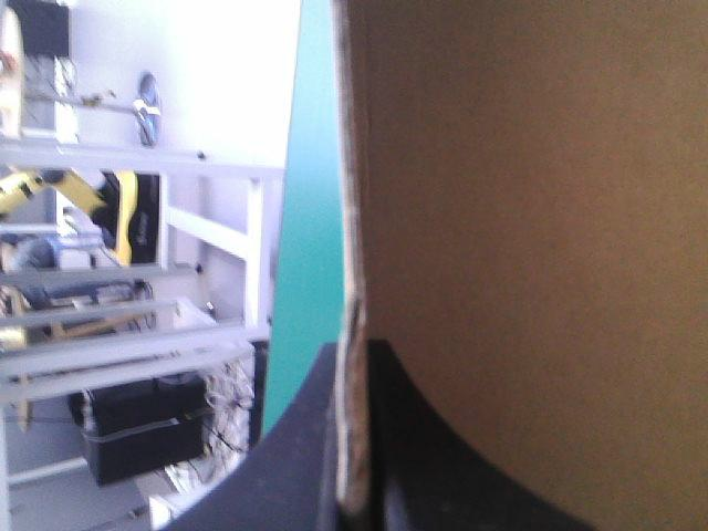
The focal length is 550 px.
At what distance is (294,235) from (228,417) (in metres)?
1.801

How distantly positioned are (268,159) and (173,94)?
93.4 cm

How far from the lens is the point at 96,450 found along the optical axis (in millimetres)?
1880

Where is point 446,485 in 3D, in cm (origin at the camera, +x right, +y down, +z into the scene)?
(1.2, 3.0, 6.6)

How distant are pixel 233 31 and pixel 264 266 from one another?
3.038 ft

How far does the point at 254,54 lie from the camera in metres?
1.996

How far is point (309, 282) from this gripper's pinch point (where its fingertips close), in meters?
0.382

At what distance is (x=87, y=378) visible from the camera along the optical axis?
1298 mm

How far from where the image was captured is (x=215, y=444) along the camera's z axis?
2161mm

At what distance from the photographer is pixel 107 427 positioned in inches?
74.71

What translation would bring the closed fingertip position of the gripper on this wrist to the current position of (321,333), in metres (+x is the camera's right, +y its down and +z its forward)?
(-0.027, 0.055, 0.373)

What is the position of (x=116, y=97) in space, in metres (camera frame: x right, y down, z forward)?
(-1.372, -0.828, 3.251)

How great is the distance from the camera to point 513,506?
0.061 metres

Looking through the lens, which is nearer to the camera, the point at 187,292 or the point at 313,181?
the point at 313,181

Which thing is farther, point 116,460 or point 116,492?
point 116,492

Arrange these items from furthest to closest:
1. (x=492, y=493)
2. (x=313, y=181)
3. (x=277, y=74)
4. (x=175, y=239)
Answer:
(x=175, y=239)
(x=277, y=74)
(x=313, y=181)
(x=492, y=493)

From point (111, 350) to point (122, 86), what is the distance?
2.324 meters

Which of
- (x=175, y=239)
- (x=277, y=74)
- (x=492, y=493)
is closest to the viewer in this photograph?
(x=492, y=493)

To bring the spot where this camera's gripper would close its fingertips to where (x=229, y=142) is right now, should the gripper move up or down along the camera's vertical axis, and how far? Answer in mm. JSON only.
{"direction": "up", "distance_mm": 413}

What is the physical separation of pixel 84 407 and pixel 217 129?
1.151m

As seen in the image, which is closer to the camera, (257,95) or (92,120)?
(257,95)

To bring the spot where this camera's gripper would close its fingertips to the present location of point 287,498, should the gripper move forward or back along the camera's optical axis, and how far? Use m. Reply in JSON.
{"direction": "back", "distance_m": 0.056}

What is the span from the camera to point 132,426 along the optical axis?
1952mm

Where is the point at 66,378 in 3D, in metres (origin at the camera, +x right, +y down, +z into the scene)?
(-0.647, 0.323, 1.266)

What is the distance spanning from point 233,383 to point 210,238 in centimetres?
56.8

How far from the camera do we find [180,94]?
2.531 m

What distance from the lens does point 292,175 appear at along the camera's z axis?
1.614 ft
